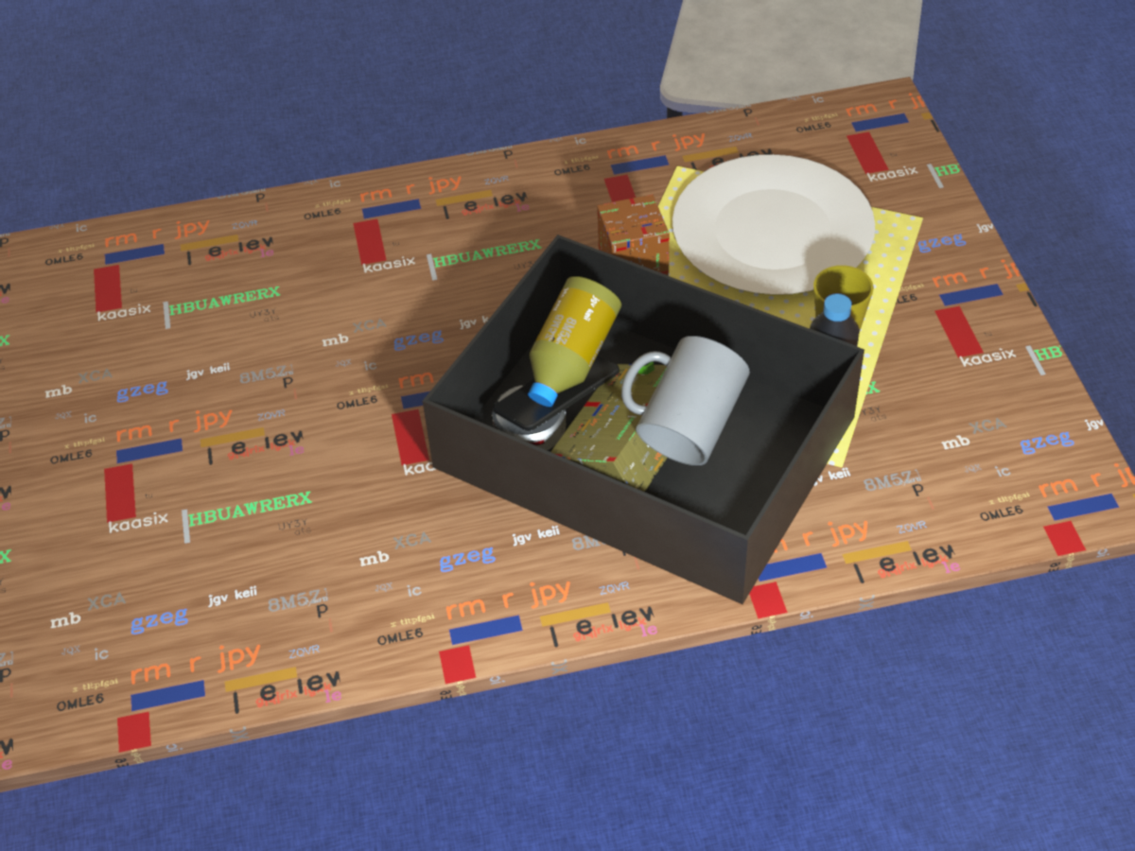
The estimated depth of the mug at (689,398) from the camera is 1.79 metres.
From the viewpoint of this photo, pixel (625,396) is 1.82 metres away.
From the viewpoint of this photo, the plate at (772,223) is 2.18 metres away.
In the real scene, the mug at (689,398) and the plate at (772,223) are separated by 0.47 metres, point to point.
In this image, the depth of the bottle at (571,338) is roughly 1.87 metres.
From where the picture was taken, pixel (532,130) is about 3.60 metres away.
Along the camera's viewing axis, pixel (759,95) is 2.94 metres out.
The image puts pixel (829,387) at a depth of 1.94 metres.
